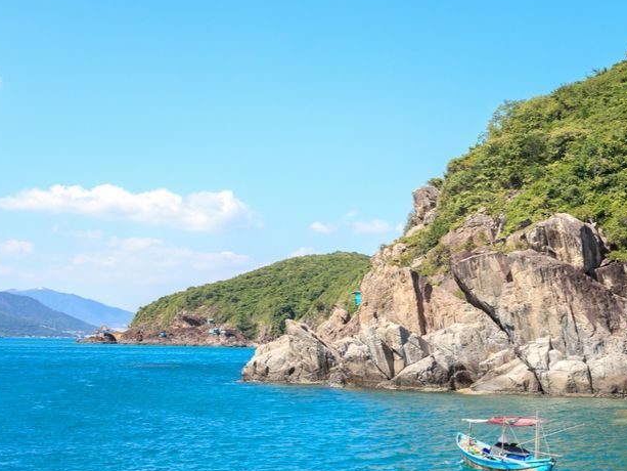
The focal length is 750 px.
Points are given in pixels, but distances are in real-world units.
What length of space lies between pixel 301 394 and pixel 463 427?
24487 mm

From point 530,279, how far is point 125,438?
31.9m

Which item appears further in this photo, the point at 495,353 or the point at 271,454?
the point at 495,353

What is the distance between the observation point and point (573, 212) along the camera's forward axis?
64.6 m

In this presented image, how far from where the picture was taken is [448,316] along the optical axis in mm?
63755

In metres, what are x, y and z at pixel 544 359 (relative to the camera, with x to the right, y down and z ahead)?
(18.08, 9.76, 56.73)

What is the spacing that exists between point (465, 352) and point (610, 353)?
1168 cm

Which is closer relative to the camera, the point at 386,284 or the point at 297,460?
the point at 297,460

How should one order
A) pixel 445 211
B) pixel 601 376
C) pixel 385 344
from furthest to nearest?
1. pixel 445 211
2. pixel 385 344
3. pixel 601 376

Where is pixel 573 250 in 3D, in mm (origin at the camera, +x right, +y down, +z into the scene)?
(21162, 1260, 58527)

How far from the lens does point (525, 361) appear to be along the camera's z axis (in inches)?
2276

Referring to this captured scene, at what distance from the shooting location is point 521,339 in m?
59.1

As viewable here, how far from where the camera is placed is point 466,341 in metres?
61.1

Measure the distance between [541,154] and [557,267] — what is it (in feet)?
73.6

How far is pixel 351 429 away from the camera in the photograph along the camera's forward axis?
44426mm

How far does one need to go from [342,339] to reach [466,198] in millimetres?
19119

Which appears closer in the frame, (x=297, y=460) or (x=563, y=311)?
(x=297, y=460)

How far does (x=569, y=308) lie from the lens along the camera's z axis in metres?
56.8

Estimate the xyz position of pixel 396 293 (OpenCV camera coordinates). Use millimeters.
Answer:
(7697, 5284, 68054)

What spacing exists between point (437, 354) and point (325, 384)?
14.2 meters

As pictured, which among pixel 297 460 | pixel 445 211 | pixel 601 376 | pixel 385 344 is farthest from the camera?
pixel 445 211

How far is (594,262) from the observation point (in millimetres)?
59071

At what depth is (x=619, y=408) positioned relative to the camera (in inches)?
1919
